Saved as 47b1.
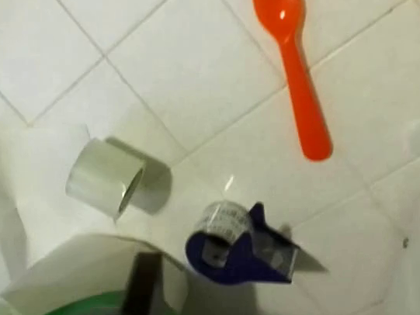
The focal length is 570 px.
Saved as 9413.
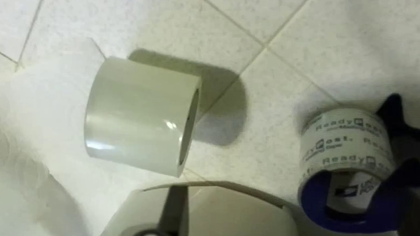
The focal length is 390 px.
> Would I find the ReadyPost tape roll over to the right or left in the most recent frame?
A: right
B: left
A
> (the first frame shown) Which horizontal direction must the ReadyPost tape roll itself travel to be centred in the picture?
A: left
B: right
B
